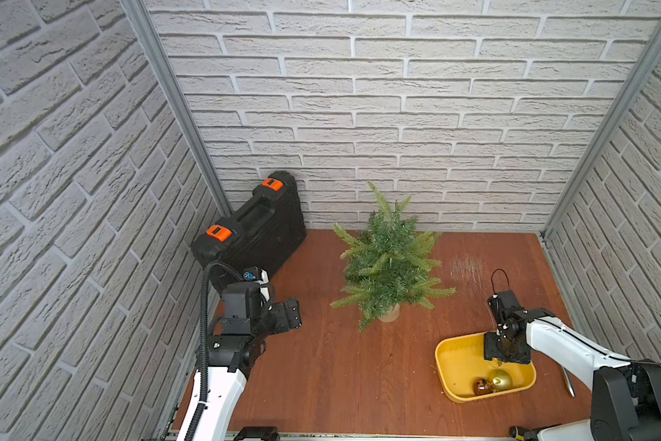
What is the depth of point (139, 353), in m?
0.765
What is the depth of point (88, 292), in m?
0.624
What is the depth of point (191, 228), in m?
0.981
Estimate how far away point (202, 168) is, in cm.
102.1
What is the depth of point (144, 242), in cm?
77.8
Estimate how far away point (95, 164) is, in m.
0.632
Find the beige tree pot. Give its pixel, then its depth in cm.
(393, 313), 96.7 cm
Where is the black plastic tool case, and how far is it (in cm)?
(269, 226), 95.5 cm
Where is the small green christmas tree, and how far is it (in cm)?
(388, 266), 84.1 cm
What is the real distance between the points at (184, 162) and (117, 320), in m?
0.482
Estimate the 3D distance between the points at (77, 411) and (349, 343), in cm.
59.0
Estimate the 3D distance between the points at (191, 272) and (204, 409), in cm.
63.9
